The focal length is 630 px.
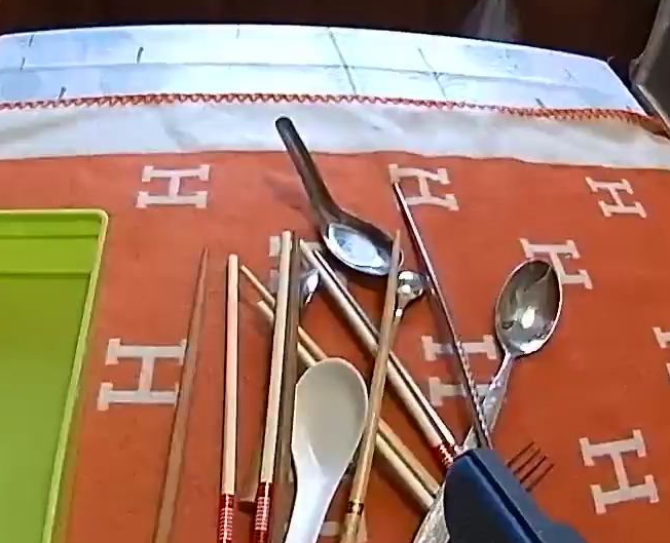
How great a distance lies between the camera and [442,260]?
0.401m

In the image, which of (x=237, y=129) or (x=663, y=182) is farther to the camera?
(x=663, y=182)

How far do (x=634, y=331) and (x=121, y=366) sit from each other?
1.056 feet

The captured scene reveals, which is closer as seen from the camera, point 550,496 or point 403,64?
point 550,496

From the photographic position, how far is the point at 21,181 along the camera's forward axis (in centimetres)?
39.8

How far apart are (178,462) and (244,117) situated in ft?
0.936

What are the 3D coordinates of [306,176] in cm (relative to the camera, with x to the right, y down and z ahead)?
(-1.7, -6.1, 40.3)

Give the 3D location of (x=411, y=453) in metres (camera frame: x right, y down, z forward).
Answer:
(0.040, 0.087, 0.299)

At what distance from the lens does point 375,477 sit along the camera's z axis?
0.978ft

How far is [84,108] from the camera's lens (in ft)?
1.514

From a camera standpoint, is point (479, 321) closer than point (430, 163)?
Yes

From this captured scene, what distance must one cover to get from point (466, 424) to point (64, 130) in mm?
352

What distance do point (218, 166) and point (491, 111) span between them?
0.249 meters

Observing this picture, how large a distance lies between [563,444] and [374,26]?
0.877 metres

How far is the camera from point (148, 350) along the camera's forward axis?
1.067 feet

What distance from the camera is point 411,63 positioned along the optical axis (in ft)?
1.894

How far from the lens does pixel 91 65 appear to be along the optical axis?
0.517 metres

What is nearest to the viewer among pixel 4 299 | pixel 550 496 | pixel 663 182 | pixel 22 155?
pixel 550 496

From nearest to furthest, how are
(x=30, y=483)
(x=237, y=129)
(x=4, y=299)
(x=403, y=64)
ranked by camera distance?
(x=30, y=483) → (x=4, y=299) → (x=237, y=129) → (x=403, y=64)

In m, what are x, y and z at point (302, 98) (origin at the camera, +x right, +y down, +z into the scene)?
(-0.023, -0.140, 0.501)

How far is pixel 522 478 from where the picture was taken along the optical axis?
308 millimetres

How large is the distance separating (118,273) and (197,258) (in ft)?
0.160

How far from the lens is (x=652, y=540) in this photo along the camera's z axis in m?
0.291
